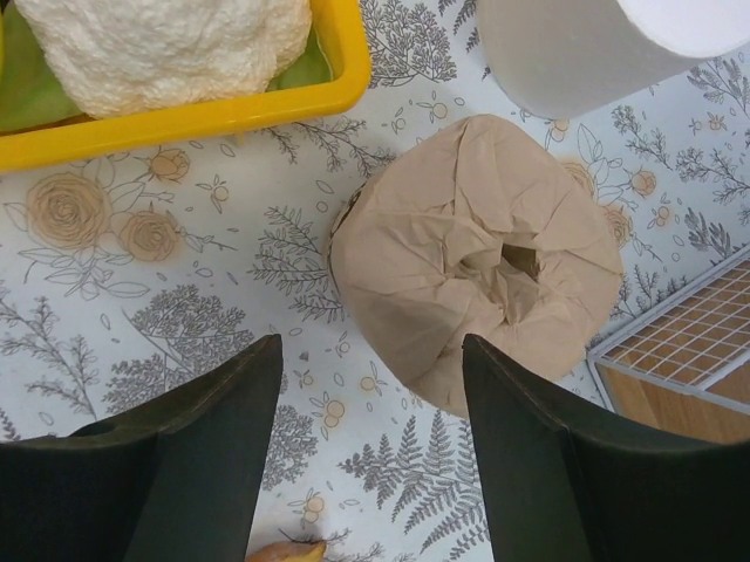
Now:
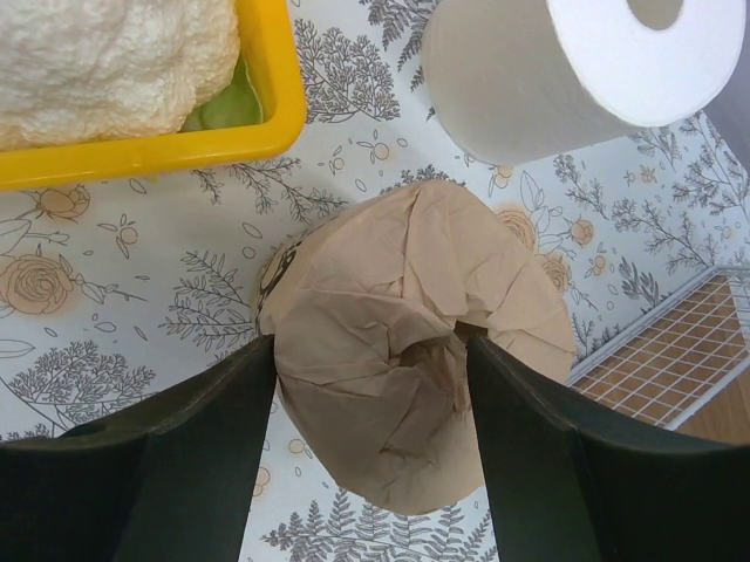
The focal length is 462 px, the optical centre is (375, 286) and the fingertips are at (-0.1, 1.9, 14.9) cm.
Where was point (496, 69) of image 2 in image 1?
[547, 19]
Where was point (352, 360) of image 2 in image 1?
[412, 273]
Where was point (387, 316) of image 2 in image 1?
[441, 233]
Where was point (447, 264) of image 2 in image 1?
[493, 187]
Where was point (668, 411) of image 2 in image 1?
[734, 350]
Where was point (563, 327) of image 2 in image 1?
[609, 249]
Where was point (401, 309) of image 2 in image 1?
[453, 225]
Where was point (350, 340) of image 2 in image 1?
[410, 256]
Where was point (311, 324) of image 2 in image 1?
[375, 243]
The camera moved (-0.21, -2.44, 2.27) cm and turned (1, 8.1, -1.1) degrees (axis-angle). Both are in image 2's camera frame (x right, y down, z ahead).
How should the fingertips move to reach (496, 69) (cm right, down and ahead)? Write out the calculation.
In image 1: (547, 19)
Lens distortion: small, but the point shifts too little to triangulate reliably
Estimated depth: about 20.4 cm
Right of the camera = (x - centre x) * depth / focal length = (496 - 375) * 20.4 / 462 = 5.3 cm
Down from the camera = (y - centre y) * depth / focal length = (69 - 286) * 20.4 / 462 = -9.6 cm
From the fingertips = (right, down, depth) - fingertips = (5.3, -9.6, 20.4) - (-0.1, 1.9, 14.9) = (5.4, -11.5, 5.5) cm
Between the fingers? no
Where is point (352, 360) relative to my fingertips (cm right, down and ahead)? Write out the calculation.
In image 1: (412, 273)
Lens distortion: small
Corrected for the turn = (412, 273) rotated by (-1, -8.1, 1.1) degrees = (347, 281)
Parallax in y = 281 - 360 = -79 px
Pixels from centre = 281 - 286 = -5 px
Depth = (focal length * move down - pixels from centre * move ahead) / parallax = (462 * (-2.44) - (-5) * 2.27) / (-79) = (-1127.28 - (-11.35)) / (-79) = -1115.93 / (-79) = 14.1 cm
Right of the camera = (x - centre x) * depth / focal length = (352 - 375) * 14.1 / 462 = -0.7 cm
Down from the camera = (y - centre y) * depth / focal length = (360 - 286) * 14.1 / 462 = 2.3 cm
From the fingertips = (right, down, depth) - fingertips = (-0.7, 2.3, 14.1) - (-0.1, 1.9, 14.9) = (-0.6, 0.4, -0.8) cm
Between the fingers? yes
